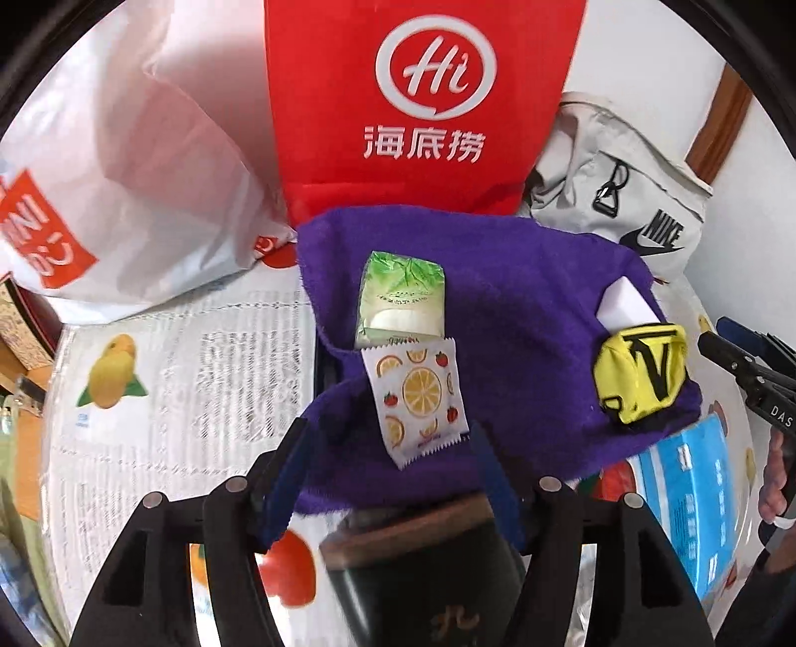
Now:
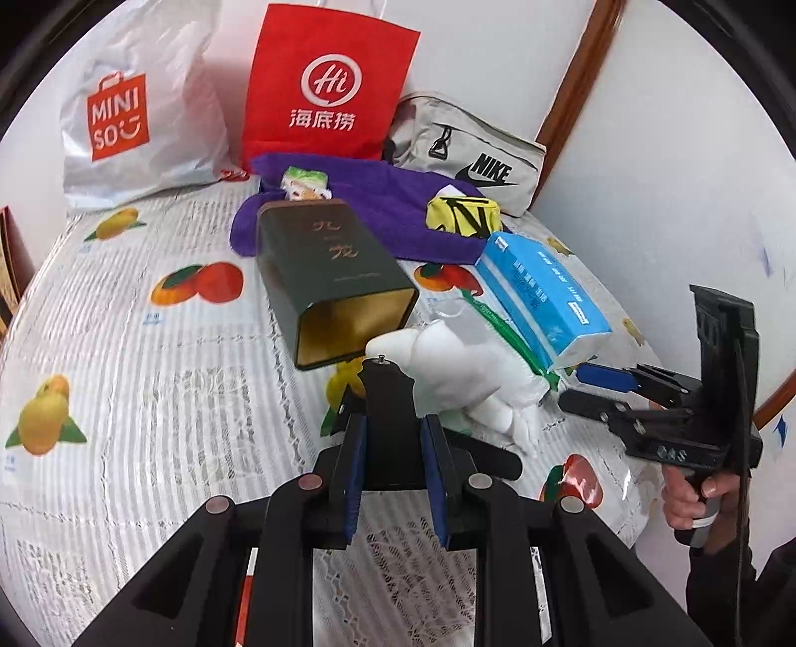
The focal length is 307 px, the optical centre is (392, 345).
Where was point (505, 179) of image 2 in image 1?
[674, 244]
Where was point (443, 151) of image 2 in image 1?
[612, 202]
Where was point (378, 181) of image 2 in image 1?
[523, 267]
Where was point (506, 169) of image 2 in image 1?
[678, 230]
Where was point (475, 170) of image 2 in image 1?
[647, 235]
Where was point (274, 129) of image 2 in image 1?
[337, 162]
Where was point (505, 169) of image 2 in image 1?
[677, 230]
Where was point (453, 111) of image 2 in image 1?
[629, 137]
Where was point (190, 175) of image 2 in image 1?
[197, 278]
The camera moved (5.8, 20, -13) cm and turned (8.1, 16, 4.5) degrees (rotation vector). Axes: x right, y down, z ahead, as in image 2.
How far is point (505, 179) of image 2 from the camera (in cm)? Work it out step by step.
Same point in image 1: (674, 244)
Lens distortion: too large to triangulate
Depth by eye ≈ 49.2 cm
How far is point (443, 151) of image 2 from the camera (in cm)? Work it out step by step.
Same point in image 1: (612, 202)
Lens distortion: too large to triangulate
Depth by eye ≈ 43.6 cm
